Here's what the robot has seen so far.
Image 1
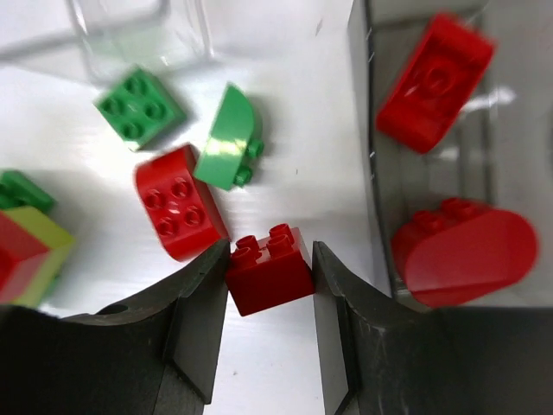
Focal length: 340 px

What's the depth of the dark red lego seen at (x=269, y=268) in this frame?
about 128 millimetres
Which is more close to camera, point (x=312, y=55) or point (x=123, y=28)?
point (x=123, y=28)
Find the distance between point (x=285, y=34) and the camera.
about 181 millimetres
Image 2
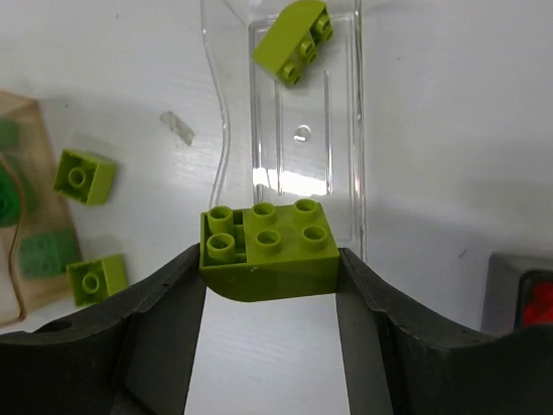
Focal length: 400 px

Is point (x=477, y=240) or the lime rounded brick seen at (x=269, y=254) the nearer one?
the lime rounded brick seen at (x=269, y=254)
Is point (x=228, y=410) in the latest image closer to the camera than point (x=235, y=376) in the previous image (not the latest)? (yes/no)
no
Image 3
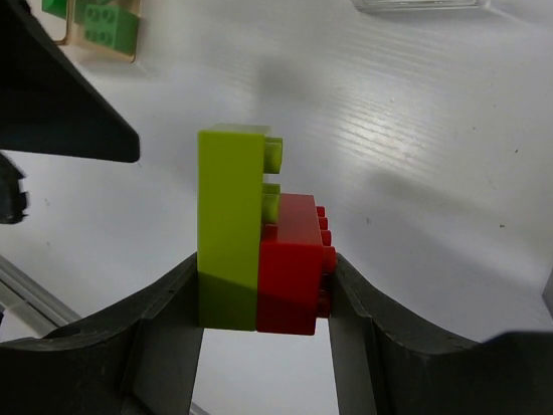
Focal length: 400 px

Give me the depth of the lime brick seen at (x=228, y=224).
about 117 millimetres
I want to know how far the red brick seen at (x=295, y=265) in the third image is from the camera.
about 121 millimetres
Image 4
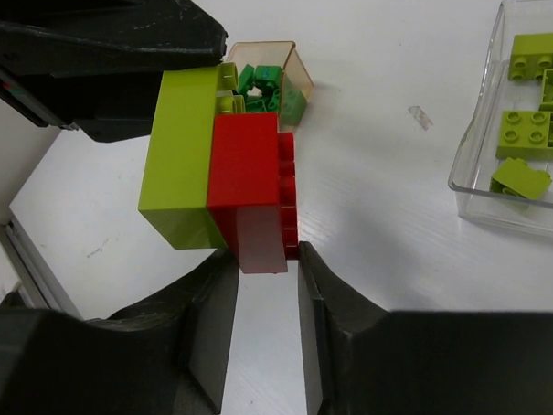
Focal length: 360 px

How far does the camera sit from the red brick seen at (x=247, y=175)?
about 99 millimetres
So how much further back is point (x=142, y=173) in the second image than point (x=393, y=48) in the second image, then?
about 47 millimetres
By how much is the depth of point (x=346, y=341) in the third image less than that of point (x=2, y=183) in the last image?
511 millimetres
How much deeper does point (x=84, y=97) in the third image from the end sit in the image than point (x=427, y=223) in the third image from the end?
about 54 millimetres
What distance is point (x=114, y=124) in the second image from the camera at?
about 290 millimetres
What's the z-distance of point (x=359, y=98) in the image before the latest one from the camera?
about 244 millimetres
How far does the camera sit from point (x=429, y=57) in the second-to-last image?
about 226 millimetres
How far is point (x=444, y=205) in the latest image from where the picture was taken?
about 293 millimetres
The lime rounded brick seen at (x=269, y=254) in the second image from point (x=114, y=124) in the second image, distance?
about 210 millimetres
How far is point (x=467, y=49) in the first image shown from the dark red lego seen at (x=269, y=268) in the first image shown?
about 133 millimetres
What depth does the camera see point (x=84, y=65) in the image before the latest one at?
about 344 millimetres
